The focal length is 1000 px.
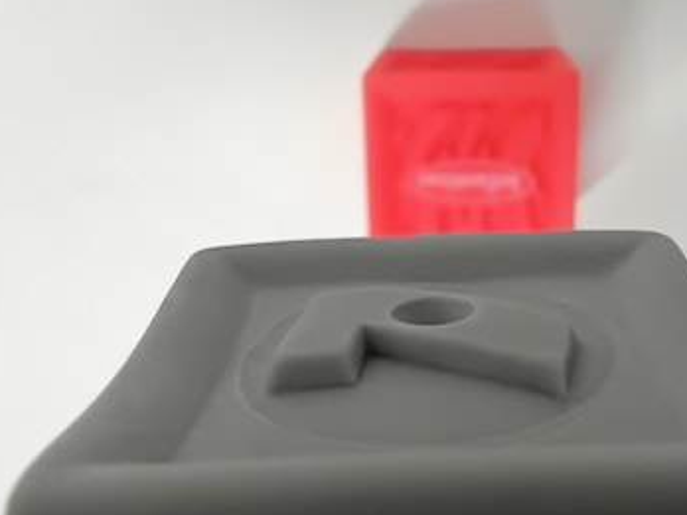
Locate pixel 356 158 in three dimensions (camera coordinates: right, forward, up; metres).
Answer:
(0.004, 0.308, 0.030)

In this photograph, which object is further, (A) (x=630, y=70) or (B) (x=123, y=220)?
(B) (x=123, y=220)

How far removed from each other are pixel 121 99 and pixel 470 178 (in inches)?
4.67

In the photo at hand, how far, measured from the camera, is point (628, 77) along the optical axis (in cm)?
29.0

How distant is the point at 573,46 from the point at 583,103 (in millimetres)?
17

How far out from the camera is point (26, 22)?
307 millimetres

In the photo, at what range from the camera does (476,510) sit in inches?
2.73

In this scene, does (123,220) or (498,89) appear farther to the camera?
(123,220)

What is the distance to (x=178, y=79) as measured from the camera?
307 millimetres

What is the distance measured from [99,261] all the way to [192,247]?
0.098 feet

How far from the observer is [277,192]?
314 millimetres

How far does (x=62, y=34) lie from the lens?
0.307 m

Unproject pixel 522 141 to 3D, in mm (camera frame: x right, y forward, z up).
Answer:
(44, 246, 29)

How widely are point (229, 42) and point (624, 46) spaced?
0.383 feet

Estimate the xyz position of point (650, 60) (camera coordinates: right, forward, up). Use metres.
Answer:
(0.091, 0.287, 0.059)

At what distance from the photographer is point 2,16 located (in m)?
0.307

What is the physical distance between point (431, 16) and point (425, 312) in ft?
0.682

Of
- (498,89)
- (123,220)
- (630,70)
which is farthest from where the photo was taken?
(123,220)

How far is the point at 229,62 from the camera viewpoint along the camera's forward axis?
30.3 cm

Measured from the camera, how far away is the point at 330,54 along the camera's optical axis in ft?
0.979

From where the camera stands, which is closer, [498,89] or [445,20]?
[498,89]

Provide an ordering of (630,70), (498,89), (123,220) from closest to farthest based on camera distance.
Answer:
1. (498,89)
2. (630,70)
3. (123,220)

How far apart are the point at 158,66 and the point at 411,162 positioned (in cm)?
9.6
